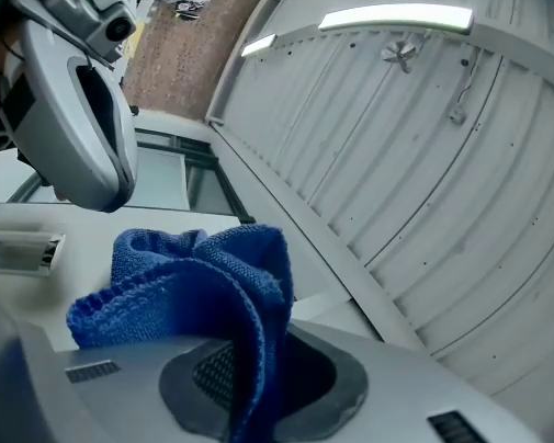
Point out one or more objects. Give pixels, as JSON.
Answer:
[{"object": "cloth", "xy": [191, 273]}, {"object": "metal handle", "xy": [15, 252]}]

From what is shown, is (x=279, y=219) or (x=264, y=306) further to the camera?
(x=279, y=219)

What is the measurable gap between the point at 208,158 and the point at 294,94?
173.5cm

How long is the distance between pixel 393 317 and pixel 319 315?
49.6 centimetres

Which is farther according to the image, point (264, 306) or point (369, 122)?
point (369, 122)

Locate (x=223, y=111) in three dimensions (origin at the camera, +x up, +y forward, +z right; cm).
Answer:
(296.4, 389.7, -139.2)

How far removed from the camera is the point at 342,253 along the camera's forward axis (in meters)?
1.108

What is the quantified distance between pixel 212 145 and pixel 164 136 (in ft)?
3.445

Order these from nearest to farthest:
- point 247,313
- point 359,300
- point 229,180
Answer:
point 247,313
point 359,300
point 229,180

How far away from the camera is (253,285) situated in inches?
2.92

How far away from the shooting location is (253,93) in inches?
105.04

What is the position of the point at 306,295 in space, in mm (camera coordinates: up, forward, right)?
(-487, 1026, 200)

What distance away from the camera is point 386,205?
0.990 metres

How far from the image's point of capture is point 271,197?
1574 mm

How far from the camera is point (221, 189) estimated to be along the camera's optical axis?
2238mm

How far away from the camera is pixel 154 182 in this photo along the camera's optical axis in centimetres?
156.2

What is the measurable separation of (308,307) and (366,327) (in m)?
0.432

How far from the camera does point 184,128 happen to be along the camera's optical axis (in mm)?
3088
